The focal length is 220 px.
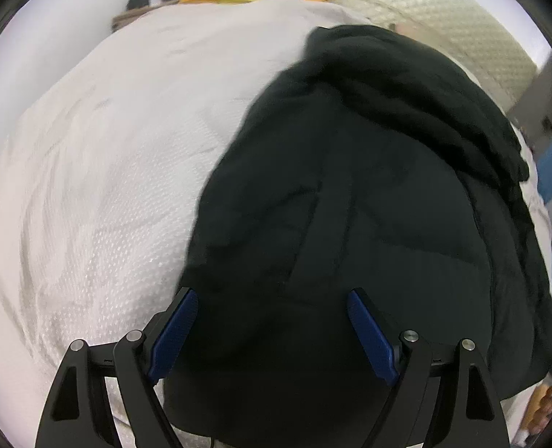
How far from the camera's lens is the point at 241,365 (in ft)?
0.350

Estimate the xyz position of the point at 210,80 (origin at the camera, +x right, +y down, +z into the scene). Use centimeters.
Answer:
(-9.6, -21.4, 27.5)

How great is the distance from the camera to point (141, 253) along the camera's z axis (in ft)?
0.572

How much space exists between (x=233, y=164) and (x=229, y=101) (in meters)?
0.166

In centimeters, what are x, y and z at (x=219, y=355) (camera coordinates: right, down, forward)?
(-3.1, 7.3, 10.7)

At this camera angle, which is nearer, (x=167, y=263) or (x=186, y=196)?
(x=167, y=263)

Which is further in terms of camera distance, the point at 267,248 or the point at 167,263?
the point at 167,263

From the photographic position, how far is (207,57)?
0.998 feet

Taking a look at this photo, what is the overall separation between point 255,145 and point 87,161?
241mm

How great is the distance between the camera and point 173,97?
0.257m

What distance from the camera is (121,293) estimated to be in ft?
0.515

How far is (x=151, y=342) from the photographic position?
65 mm

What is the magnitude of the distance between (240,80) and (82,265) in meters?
0.311

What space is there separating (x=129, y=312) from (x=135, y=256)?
5.1cm

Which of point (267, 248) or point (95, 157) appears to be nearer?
point (267, 248)

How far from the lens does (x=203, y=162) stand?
0.214 m

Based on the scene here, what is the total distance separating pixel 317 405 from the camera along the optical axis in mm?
99
